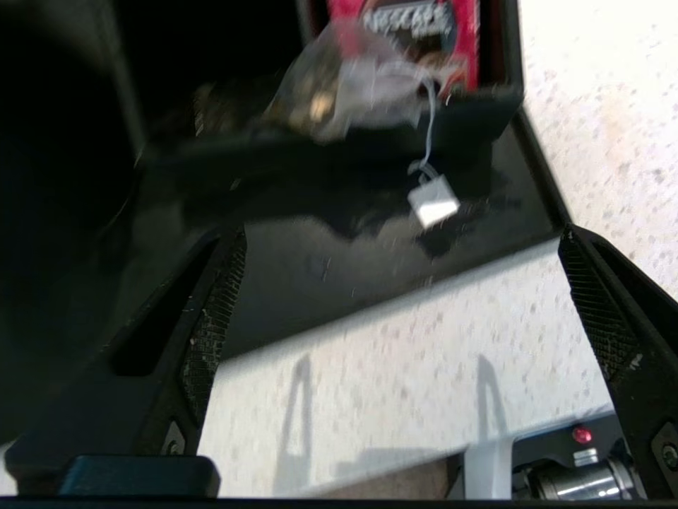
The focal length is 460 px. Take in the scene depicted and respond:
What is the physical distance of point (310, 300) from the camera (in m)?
0.256

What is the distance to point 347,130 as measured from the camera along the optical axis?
0.598 feet

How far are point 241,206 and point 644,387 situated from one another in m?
0.217

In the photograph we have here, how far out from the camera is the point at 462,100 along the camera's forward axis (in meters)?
0.183

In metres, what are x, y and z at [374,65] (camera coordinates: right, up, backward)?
(0.013, 0.067, -0.162)

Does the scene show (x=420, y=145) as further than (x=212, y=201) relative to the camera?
No

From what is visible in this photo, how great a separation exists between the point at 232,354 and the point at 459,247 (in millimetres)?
138

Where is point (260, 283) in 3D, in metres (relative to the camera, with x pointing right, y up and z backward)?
(-0.043, -0.016, -0.258)

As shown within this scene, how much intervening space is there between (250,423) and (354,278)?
100 mm

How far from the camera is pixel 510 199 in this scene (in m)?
0.249

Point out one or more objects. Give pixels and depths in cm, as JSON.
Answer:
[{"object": "tea bag", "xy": [345, 85], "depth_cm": 16.5}]

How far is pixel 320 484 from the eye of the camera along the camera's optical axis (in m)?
0.255

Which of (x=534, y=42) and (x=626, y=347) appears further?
(x=534, y=42)

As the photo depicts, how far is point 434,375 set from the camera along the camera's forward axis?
0.253 metres

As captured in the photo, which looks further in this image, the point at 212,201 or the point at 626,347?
the point at 212,201

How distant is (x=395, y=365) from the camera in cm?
25.5

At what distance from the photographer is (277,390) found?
25.9 centimetres

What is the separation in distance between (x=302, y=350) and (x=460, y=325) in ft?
0.293
